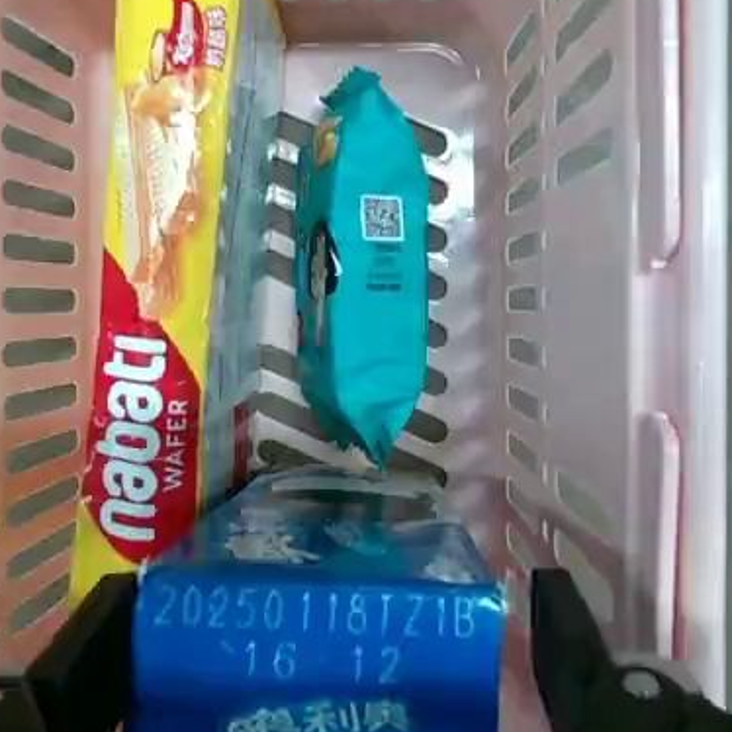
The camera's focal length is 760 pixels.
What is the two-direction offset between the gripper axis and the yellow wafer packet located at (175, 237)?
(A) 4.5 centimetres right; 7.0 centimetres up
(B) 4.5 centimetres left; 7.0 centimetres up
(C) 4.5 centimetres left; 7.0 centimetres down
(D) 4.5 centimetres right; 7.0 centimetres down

B

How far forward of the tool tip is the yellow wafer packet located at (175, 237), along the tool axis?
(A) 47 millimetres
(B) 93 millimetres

A

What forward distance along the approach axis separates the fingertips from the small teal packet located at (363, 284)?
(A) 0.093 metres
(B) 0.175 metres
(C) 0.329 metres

A

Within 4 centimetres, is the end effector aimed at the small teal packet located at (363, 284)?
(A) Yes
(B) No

B

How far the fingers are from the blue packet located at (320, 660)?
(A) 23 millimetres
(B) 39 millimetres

B

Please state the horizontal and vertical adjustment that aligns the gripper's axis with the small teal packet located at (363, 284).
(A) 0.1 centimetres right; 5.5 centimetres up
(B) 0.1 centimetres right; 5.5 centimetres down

A

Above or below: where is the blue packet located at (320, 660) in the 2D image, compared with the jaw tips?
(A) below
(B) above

A

